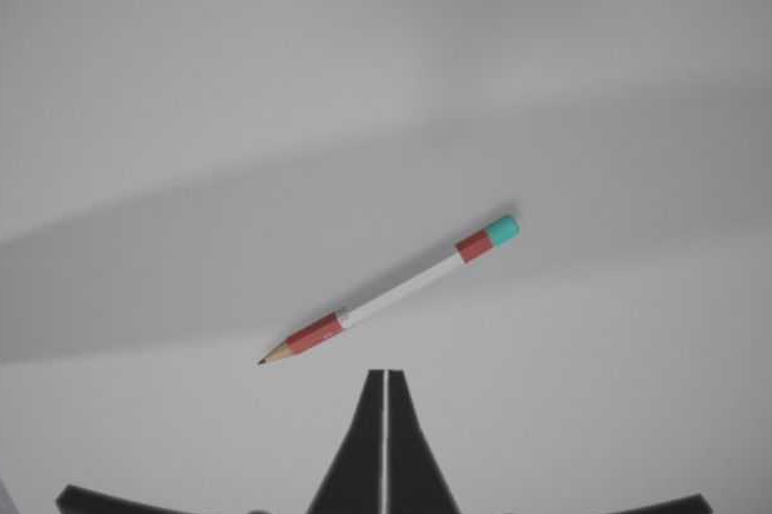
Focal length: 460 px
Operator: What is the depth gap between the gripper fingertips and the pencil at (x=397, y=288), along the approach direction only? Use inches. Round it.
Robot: 3 in
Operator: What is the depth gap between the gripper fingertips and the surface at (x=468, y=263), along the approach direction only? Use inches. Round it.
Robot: 3 in
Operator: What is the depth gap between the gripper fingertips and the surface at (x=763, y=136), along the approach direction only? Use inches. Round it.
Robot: 4 in
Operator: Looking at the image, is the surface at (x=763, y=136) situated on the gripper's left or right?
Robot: right
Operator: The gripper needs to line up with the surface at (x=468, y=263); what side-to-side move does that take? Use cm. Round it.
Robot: right: 4 cm
